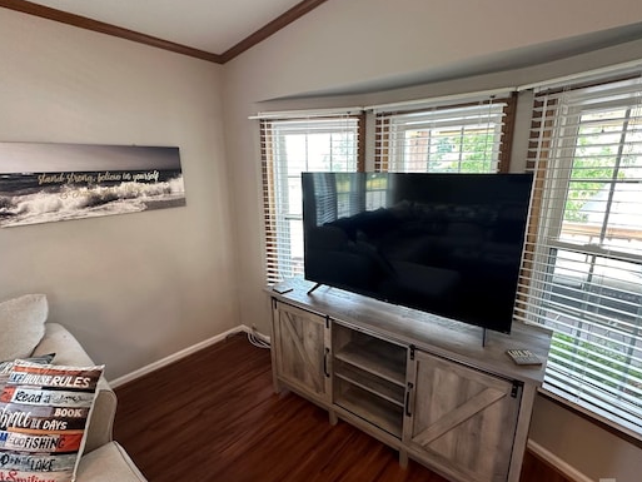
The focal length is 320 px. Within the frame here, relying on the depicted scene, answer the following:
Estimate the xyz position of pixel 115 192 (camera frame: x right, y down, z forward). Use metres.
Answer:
(-1.43, -0.34, 2.28)

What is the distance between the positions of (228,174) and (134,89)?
3.02 ft

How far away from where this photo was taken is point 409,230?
1.69 m

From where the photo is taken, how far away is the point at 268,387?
2.43 m

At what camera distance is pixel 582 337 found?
158 centimetres

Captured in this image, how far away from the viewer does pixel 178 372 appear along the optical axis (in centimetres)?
264

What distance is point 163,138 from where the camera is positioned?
98.8 inches

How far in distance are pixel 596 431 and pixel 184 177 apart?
10.2ft

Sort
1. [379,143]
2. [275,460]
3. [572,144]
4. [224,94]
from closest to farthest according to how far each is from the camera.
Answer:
[572,144], [275,460], [379,143], [224,94]

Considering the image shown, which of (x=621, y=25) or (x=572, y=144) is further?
(x=572, y=144)

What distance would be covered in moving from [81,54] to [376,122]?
6.29 ft

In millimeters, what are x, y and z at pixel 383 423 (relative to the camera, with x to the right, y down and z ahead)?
(367, 1071, 1823)

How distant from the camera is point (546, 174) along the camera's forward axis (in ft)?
5.30

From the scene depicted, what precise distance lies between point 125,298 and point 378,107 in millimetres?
2306

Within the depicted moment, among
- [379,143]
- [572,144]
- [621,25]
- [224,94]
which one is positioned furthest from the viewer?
[224,94]

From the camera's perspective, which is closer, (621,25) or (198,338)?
(621,25)

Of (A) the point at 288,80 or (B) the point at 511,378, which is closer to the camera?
(B) the point at 511,378

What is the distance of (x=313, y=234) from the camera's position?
2.11 meters

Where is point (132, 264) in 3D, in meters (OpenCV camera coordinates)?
(-1.44, 0.19, 2.47)

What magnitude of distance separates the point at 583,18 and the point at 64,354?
2.66 meters

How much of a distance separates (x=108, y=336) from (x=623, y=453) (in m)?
3.18

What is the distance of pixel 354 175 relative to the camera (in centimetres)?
185

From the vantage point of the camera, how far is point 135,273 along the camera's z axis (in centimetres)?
249
